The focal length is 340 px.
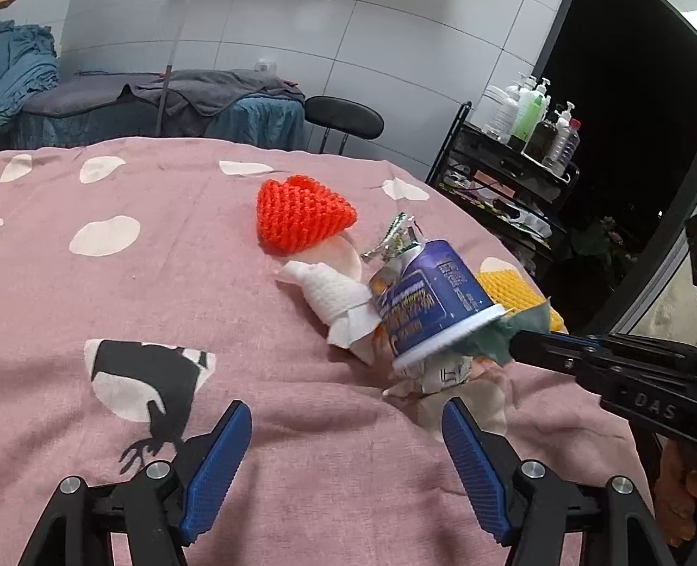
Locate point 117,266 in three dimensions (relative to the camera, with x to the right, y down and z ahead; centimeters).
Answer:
(-17.2, -1.7, 20.7)

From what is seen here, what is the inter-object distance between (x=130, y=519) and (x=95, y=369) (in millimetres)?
101

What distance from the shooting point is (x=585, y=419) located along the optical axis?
0.623ft

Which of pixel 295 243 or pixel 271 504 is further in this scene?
pixel 295 243

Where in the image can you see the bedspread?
[48, 306]

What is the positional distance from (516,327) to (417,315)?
5.9 centimetres

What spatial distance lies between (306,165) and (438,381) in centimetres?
32.6

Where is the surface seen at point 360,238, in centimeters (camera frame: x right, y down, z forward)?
(1.2, -4.3, 31.6)

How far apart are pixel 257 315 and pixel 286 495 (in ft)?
0.39

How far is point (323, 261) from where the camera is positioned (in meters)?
0.28

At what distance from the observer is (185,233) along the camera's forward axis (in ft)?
0.84

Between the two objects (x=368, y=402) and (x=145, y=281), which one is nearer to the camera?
(x=368, y=402)

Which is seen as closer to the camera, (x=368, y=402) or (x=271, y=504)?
(x=271, y=504)

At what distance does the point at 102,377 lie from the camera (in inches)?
4.60

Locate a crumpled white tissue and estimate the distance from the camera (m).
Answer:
[334, 293], 0.232 m

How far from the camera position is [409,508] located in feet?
0.40

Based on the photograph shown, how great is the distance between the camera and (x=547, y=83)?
0.80 m

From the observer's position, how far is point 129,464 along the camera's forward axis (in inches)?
4.01

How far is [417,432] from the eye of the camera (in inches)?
6.27
